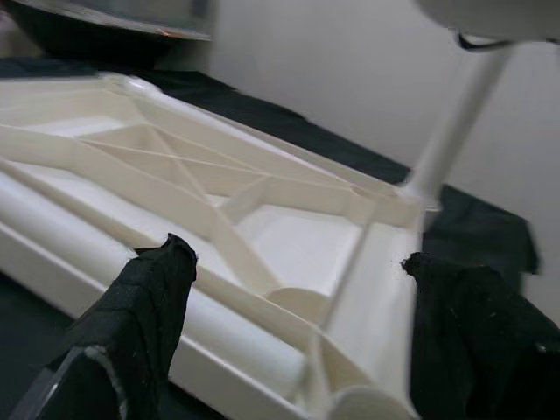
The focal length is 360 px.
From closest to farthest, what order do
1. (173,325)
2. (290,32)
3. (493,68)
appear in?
(173,325)
(493,68)
(290,32)

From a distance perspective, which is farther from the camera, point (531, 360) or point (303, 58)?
point (303, 58)

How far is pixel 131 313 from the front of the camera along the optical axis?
6.5 cm

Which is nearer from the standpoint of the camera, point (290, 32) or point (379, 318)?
point (379, 318)

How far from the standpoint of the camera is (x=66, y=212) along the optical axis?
0.23 m

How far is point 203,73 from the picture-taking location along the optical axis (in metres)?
0.93

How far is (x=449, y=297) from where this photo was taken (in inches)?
3.30

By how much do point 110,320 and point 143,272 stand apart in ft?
0.05

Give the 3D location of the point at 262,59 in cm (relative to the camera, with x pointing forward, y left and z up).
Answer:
(86.0, 5.2, 37.0)

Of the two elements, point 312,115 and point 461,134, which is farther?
point 312,115

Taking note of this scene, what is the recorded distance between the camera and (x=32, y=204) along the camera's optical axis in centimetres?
22.3

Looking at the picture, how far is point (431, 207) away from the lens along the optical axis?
44.1 cm

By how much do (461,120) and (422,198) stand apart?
0.363 feet

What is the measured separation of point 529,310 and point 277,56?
87.1 centimetres

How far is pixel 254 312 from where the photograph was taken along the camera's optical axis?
0.630 ft

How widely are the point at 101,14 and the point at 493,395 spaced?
840 mm

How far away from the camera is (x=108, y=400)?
6.0 cm

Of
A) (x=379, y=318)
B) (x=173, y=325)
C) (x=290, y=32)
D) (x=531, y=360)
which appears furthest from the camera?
(x=290, y=32)

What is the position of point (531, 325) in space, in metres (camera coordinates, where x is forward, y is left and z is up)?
(0.064, -0.045, -0.021)

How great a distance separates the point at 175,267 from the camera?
0.09m

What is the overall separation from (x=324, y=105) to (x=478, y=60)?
44.7cm

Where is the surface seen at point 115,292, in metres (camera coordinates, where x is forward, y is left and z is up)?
(0.069, 0.033, -0.016)

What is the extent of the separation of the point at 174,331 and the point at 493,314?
7.0cm
